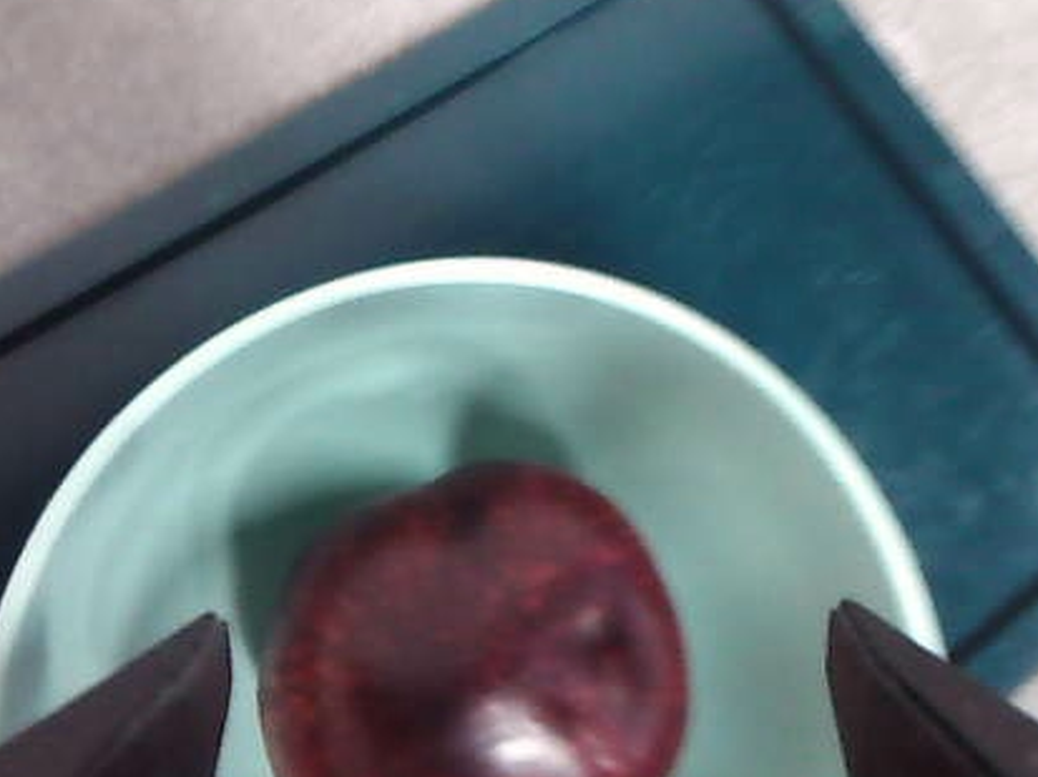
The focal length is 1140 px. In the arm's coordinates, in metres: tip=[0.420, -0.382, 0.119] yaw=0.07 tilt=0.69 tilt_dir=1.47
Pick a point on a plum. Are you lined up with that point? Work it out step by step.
Plum: at (473, 677)
Spot straight below the gripper: (513, 658)
Gap right in the image ≈ -0.005 m
Gap up in the image ≈ -0.003 m
Image right, in the arm's axes = (cos(yaw), sin(yaw)) = (cos(0.07), sin(0.07)) = (0.998, 0.070)
Image up, in the arm's axes = (-sin(yaw), cos(yaw)) = (-0.070, 0.998)
Move = gap right × image right + gap up × image up = -0.005 × (0.998, 0.070) + (-0.003) × (-0.070, 0.998) = (-0.005, -0.003) m
Goal = tip + move = (0.420, -0.382) + (-0.005, -0.003) = (0.415, -0.385) m
Length of the move = √((-0.005)² + (-0.003)²) = 0.006 m
Lined up (within 0.02 m)? 0.006 < 0.02, so yes
